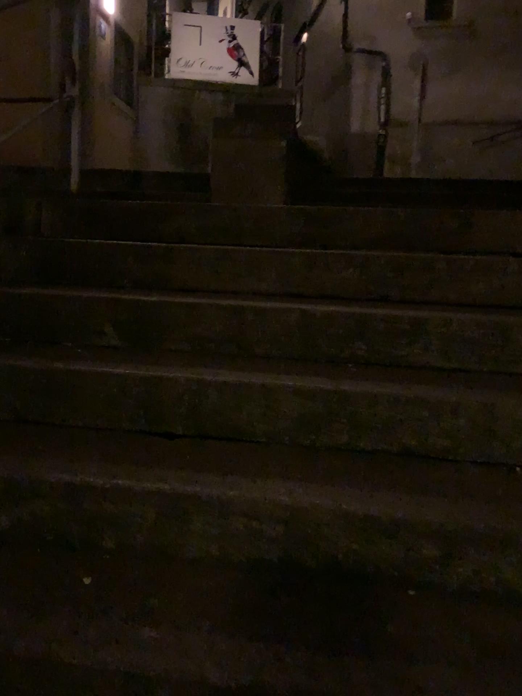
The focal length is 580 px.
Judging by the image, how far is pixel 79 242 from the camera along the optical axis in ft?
7.62

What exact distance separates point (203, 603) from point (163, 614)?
0.26ft

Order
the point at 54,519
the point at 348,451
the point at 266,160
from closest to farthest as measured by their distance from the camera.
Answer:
the point at 54,519 → the point at 348,451 → the point at 266,160

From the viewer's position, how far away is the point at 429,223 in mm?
2287

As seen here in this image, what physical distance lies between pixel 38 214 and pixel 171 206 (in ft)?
1.93

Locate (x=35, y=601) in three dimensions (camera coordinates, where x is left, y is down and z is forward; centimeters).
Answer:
(42, 49, 109)

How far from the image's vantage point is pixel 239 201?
3826 millimetres

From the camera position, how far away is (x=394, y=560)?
3.79 ft

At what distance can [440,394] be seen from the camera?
1.47 m

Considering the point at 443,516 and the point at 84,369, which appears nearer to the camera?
the point at 443,516

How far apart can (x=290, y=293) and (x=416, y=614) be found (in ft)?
3.69

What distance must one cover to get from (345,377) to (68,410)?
0.75 m

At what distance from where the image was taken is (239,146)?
3.81m

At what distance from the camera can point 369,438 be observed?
1452 millimetres

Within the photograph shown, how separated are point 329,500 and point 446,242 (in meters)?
1.31

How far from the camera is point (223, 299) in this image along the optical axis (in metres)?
1.93

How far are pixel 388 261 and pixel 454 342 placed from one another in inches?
19.4

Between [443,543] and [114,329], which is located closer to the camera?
[443,543]

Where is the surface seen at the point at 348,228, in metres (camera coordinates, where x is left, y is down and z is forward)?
(-0.35, -0.44, 2.29)

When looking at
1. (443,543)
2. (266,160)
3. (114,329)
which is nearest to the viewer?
(443,543)

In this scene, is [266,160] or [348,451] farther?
[266,160]

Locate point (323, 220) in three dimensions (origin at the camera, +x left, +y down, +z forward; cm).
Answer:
(-26, -49, 235)

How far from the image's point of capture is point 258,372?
1582 mm
